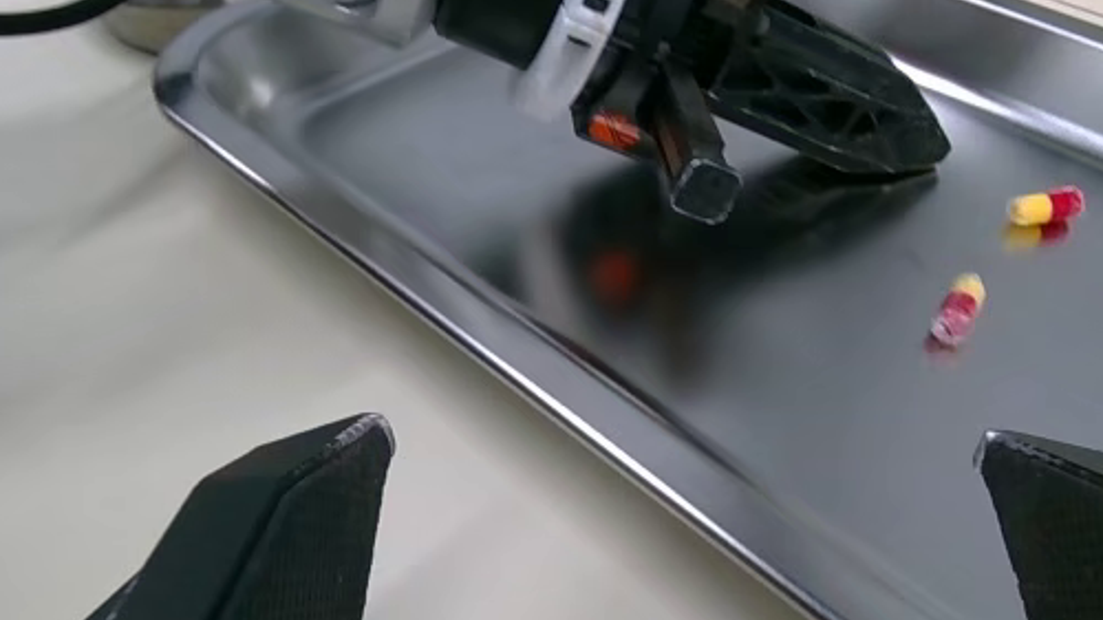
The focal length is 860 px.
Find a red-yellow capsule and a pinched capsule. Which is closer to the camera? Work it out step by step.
Red-yellow capsule: at (1055, 206), depth ~ 22.0 cm
Pinched capsule: at (962, 305), depth ~ 19.3 cm
Depths: 19.3 < 22.0
Closer to the camera: pinched capsule
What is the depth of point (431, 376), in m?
0.184
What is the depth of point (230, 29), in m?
0.246
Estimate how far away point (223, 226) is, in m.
0.218
